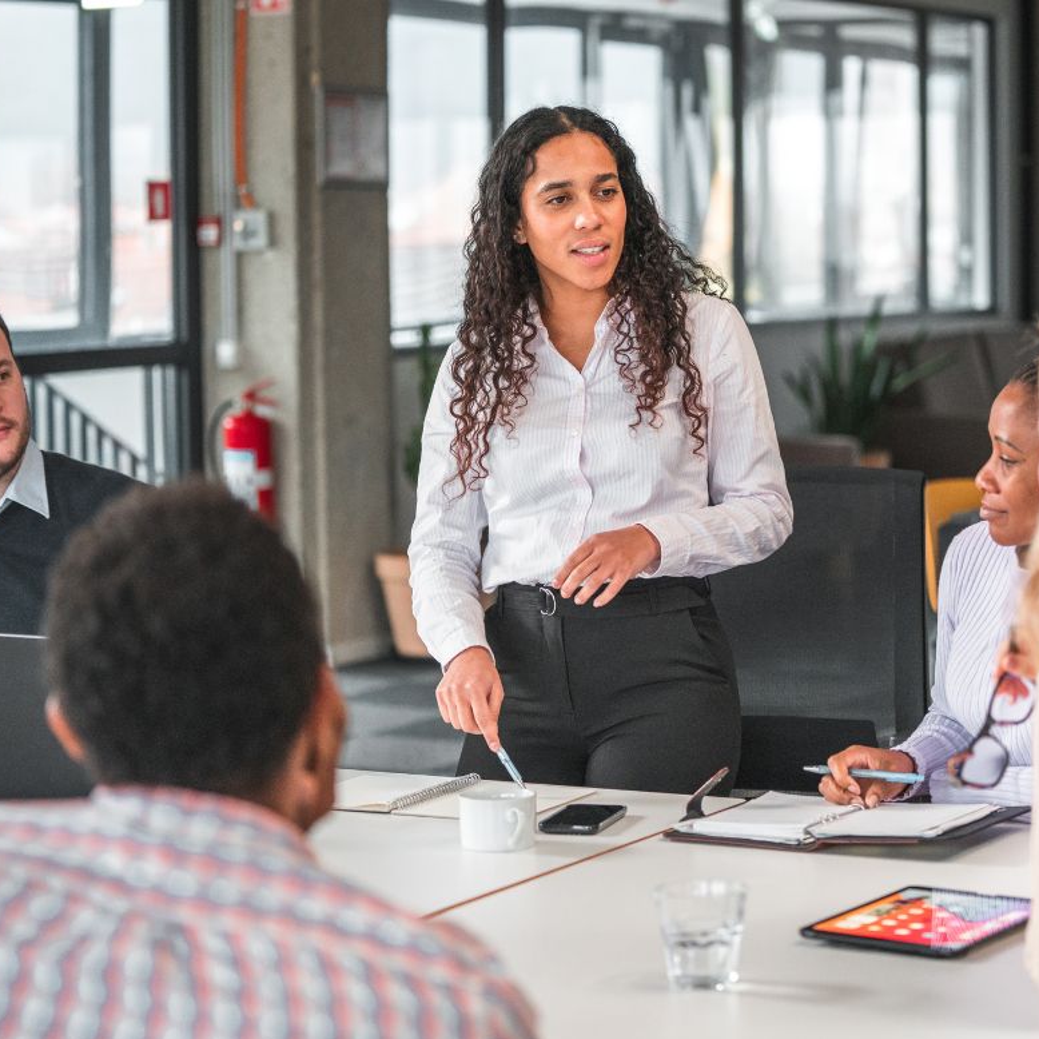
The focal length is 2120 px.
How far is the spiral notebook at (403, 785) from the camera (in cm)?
269.7
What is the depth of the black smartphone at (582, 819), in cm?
248.6
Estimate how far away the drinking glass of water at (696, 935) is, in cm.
186.2
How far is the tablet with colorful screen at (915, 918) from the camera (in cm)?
204.3
